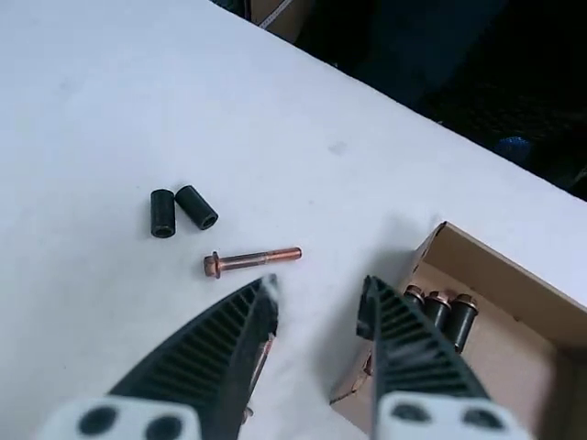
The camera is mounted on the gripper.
distance from camera to point [35, 29]?
A) 15.0 in
B) 31.6 in
C) 66.3 in
D) 7.2 in
A

Quick one: point [441, 374] nearer the lens than point [544, 212]?
A) Yes
B) No
A

How far is point [432, 125] from where the picture was taken?
A) 15.3 in
B) 7.5 in
C) 1.8 in
D) 3.7 in
A

